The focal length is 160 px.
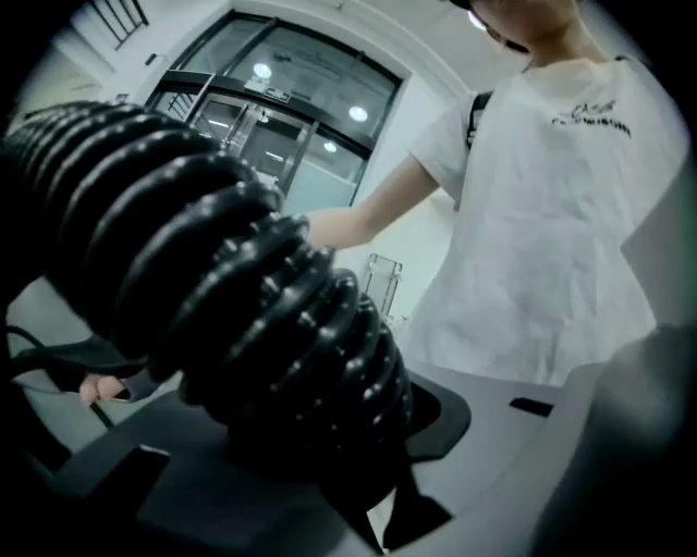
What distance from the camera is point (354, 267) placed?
2.371 m

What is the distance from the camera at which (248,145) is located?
1.621 metres

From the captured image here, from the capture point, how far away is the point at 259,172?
5.897 ft

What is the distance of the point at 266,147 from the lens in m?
1.717

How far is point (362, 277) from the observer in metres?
2.438

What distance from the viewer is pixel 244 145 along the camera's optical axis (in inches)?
62.95

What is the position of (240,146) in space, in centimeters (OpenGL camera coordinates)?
(-138.6, 168.6, -158.1)

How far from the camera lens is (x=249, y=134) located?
1569mm

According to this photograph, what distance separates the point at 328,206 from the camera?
2.335 m

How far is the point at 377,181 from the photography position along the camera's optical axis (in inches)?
83.76
